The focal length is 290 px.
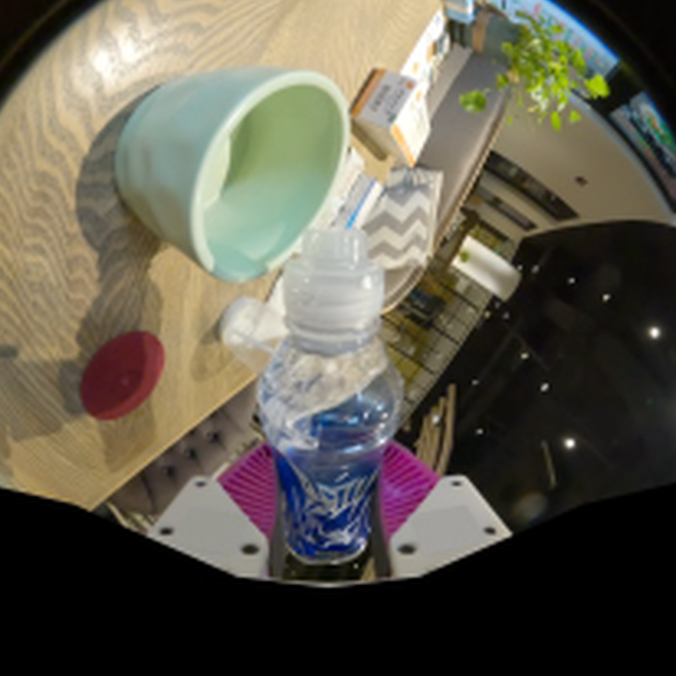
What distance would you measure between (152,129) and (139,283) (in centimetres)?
11.7

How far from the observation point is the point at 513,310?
181.08 inches

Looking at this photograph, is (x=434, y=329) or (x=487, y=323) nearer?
(x=487, y=323)

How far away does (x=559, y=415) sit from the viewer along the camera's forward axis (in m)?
2.522

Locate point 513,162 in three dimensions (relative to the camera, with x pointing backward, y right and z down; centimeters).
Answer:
(-239.3, 210.0, -203.2)

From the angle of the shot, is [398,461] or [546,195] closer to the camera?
[398,461]

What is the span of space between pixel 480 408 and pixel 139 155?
5.044 meters

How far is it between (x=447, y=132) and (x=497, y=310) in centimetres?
484.7

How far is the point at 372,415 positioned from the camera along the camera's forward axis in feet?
0.306

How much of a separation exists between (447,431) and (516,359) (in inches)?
67.53

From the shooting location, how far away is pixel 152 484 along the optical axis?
53.0 centimetres

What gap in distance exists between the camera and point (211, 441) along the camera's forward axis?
2.458ft

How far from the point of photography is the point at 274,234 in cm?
14.9

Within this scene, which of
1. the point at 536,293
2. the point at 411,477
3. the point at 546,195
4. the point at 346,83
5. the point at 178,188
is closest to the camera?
the point at 178,188

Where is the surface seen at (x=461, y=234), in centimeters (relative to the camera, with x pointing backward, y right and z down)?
(-396.5, 192.7, -158.6)

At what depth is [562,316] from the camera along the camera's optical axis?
3.167 metres

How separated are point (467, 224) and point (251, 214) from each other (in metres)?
4.565

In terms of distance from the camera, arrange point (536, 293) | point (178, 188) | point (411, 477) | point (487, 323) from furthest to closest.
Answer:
point (487, 323)
point (536, 293)
point (411, 477)
point (178, 188)

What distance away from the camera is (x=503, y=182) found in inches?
129.47

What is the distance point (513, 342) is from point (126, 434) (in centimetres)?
510.3

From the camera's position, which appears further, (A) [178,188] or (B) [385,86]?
(B) [385,86]

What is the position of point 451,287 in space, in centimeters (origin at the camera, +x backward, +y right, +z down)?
(-566.0, 239.4, -105.3)

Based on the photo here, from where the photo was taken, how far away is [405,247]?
116.7cm
